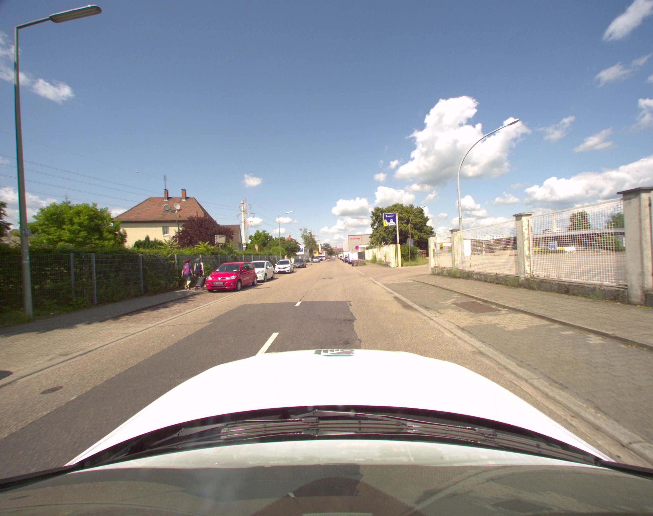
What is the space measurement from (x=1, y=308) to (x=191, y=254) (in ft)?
29.7

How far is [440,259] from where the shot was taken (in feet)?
48.6

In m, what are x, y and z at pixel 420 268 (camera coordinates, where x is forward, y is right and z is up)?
(22.65, 8.27, -1.09)

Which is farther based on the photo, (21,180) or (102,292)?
(102,292)

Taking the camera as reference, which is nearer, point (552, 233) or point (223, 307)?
point (552, 233)

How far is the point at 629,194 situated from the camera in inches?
199

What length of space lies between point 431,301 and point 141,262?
1264 cm

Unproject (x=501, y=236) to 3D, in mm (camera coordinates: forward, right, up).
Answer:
(9141, 6394, 749)

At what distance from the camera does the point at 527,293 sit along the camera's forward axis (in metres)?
7.16

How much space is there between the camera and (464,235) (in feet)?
38.6

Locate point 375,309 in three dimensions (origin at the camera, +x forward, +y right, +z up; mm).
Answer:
(6991, 1266, -1490)

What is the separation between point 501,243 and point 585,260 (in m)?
3.07

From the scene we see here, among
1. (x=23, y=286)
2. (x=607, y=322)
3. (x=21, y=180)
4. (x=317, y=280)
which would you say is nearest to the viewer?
(x=607, y=322)

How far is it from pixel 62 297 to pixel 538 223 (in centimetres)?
1599

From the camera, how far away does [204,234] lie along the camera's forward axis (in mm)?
27900

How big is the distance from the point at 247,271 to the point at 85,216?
21.8 m

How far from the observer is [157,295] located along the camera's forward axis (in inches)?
460

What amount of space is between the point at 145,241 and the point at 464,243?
34008 millimetres

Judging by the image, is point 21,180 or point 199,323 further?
point 21,180

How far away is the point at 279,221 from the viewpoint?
38.5 m

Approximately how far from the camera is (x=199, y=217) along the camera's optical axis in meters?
29.1

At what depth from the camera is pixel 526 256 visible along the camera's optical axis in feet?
26.0

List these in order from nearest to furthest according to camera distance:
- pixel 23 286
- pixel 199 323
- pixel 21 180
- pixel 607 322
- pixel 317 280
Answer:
pixel 607 322
pixel 199 323
pixel 21 180
pixel 23 286
pixel 317 280
